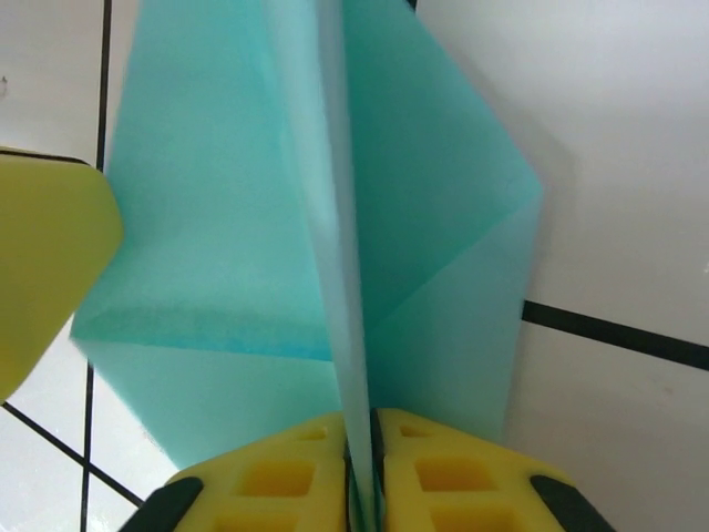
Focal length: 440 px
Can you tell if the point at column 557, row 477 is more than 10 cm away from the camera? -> No
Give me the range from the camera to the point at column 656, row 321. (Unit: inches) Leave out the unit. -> 2.9
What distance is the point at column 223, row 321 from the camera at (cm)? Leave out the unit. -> 12.2
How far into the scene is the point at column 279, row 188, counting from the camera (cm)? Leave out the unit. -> 10.8
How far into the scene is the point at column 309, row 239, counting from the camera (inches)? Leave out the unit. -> 4.1
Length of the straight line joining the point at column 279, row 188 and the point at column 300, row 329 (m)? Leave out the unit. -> 0.036
